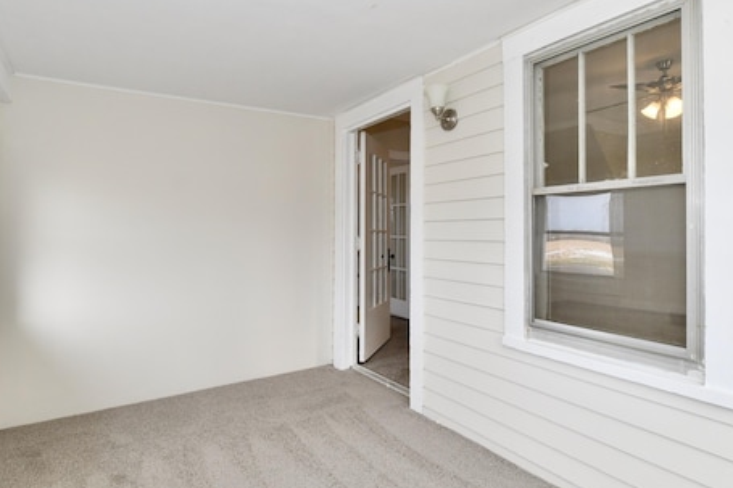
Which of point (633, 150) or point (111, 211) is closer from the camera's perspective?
point (633, 150)

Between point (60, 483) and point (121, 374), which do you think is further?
point (121, 374)

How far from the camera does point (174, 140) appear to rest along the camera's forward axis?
3556 mm

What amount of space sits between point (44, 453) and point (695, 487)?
11.0ft

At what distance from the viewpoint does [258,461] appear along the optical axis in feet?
8.41

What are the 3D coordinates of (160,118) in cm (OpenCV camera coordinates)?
(-164, -100, 350)

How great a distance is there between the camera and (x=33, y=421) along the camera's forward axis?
3079 mm

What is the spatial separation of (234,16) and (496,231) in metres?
1.84

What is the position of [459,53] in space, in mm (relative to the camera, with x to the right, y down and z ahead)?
(589, -1201, 2793)

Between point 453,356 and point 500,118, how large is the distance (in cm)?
152

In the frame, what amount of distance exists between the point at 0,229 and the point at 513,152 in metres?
3.32

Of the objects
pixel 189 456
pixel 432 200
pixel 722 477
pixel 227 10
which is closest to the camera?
pixel 722 477

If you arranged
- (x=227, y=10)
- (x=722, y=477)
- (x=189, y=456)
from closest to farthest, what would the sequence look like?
1. (x=722, y=477)
2. (x=227, y=10)
3. (x=189, y=456)

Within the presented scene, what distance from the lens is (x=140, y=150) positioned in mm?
3422

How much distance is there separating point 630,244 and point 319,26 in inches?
75.2

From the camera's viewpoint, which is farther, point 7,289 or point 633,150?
point 7,289

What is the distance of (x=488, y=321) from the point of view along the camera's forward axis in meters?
2.67

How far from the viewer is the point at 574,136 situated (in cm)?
227

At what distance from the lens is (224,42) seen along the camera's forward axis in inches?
101

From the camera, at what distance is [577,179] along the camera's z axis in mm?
2242

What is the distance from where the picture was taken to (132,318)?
342 centimetres

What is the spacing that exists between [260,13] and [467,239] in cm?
174

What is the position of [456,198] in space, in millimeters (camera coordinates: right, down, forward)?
(585, -295, 2891)
